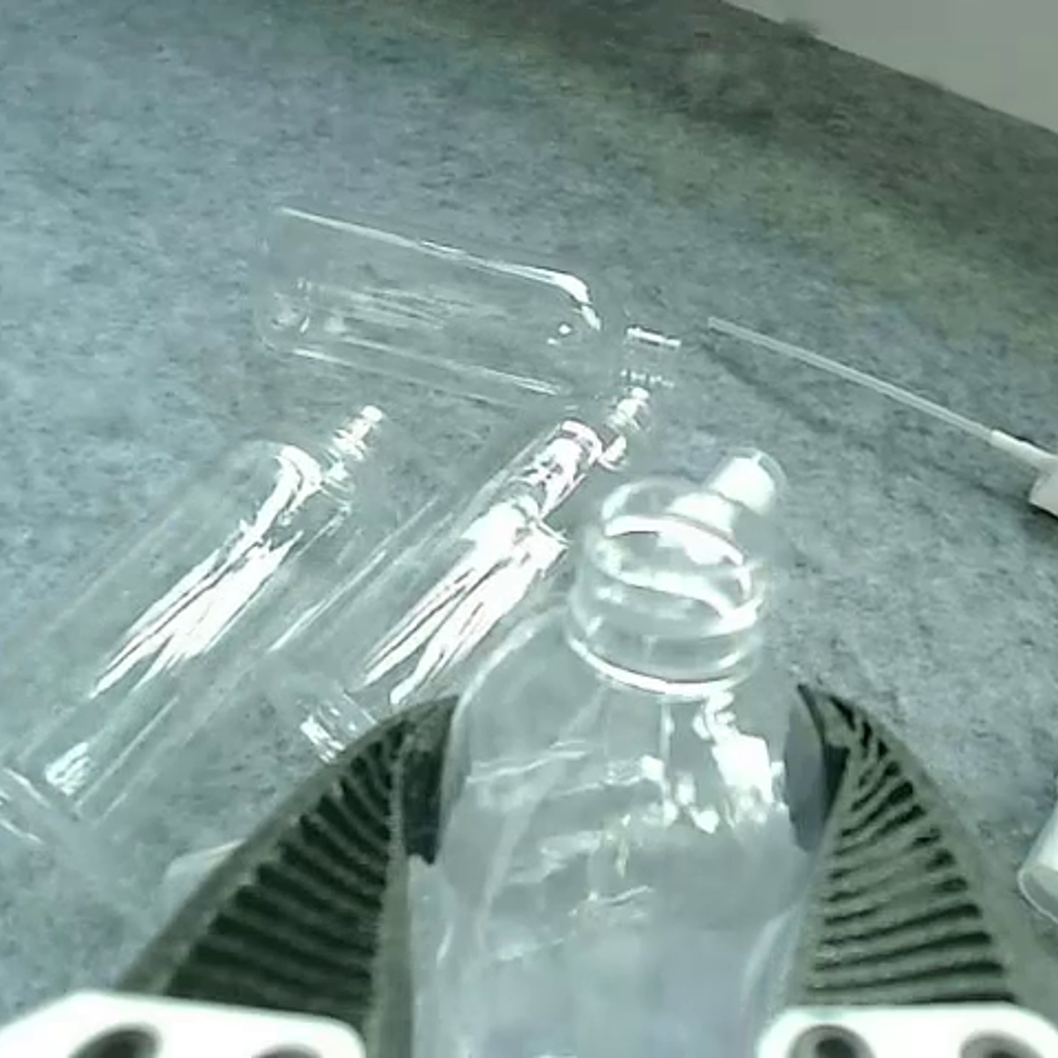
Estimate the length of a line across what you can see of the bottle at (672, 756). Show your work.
Actual span ≈ 4.1 cm
Edges: (448, 756), (816, 756)
Apparent span = 816 − 448 = 368 px
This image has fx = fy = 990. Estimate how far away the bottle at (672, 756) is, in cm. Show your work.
Distance = focal length × actual span / apparent span = 990 × 4.1 / 368 = 11.0 cm
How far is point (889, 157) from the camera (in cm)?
39.5
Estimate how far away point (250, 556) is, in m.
0.240
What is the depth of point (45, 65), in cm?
38.0
